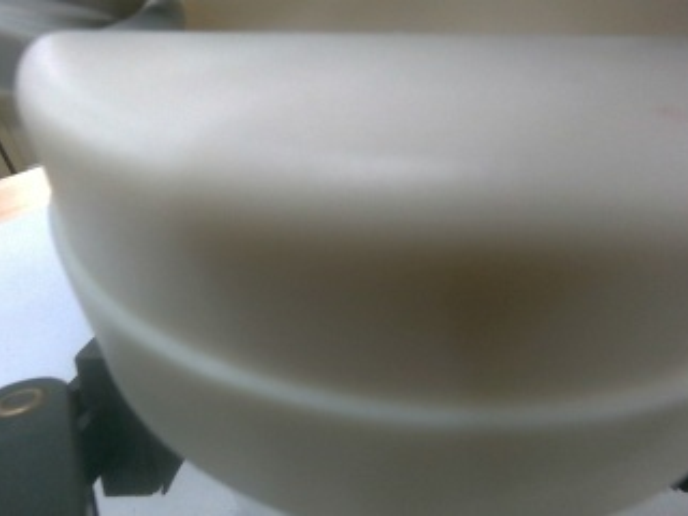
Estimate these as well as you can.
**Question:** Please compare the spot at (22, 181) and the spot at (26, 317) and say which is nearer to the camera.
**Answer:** spot at (26, 317)

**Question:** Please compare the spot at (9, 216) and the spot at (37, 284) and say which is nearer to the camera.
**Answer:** spot at (37, 284)

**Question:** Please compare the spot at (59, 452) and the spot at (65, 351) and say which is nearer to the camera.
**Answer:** spot at (59, 452)

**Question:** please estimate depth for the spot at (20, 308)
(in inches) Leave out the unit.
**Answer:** 7.2

